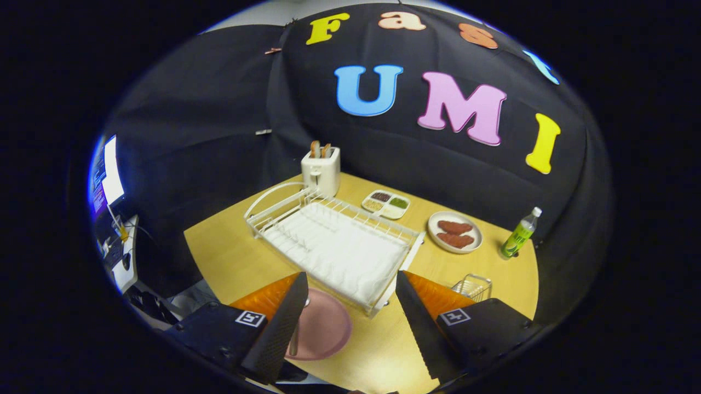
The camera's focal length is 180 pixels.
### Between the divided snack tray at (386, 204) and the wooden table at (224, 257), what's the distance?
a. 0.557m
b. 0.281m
a. 0.557m

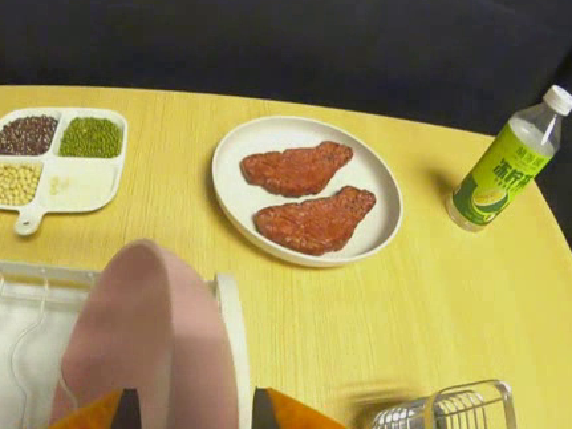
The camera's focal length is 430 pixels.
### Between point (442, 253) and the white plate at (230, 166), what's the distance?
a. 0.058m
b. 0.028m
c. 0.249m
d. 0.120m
c. 0.249m

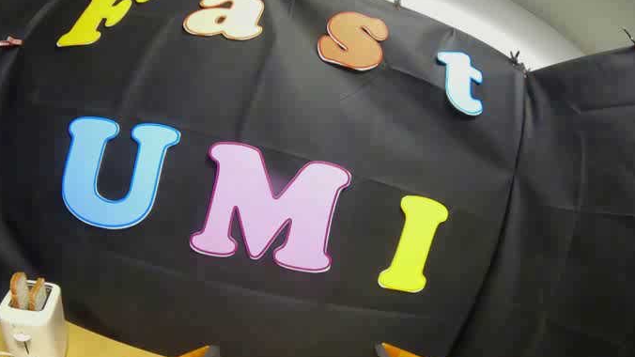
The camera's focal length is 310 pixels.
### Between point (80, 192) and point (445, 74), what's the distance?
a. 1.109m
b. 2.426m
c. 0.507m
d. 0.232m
a. 1.109m

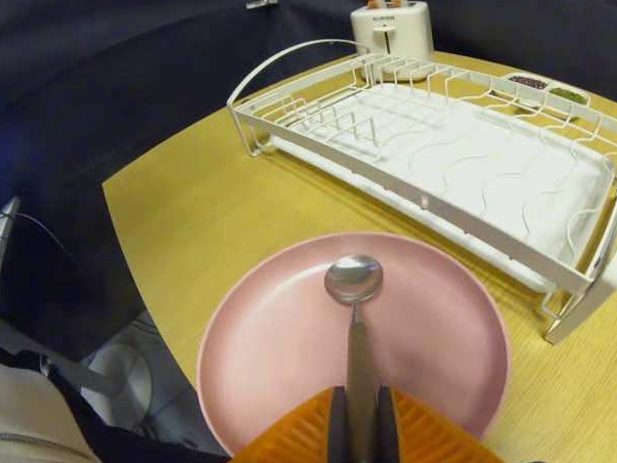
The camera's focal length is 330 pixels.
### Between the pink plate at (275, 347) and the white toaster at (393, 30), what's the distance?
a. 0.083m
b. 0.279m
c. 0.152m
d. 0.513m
d. 0.513m

